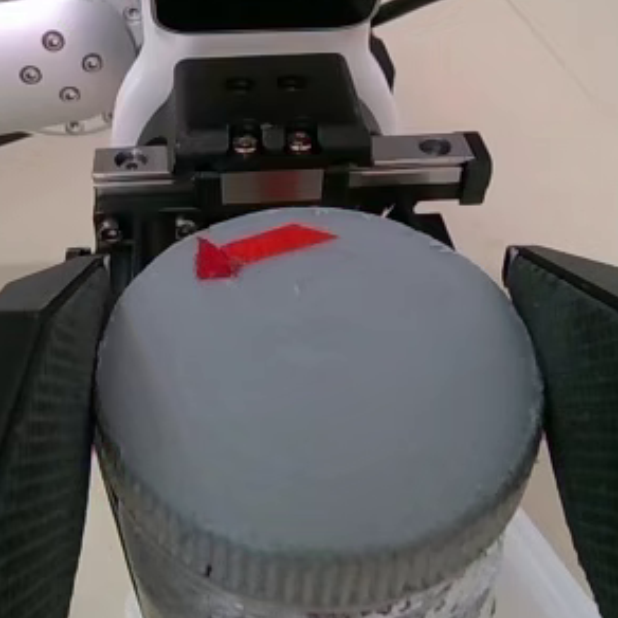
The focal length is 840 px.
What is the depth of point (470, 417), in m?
0.084
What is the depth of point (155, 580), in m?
0.086
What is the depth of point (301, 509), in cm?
7.7
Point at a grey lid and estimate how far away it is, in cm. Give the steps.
Location: (324, 415)
Endpoints: (100, 408), (540, 408)
Size in pixels = 540 - 100 = 440 px
Real size: about 4.6 cm
Depth = focal length * real size / size in pixels = 840 * 4.6 / 440 = 8.8 cm
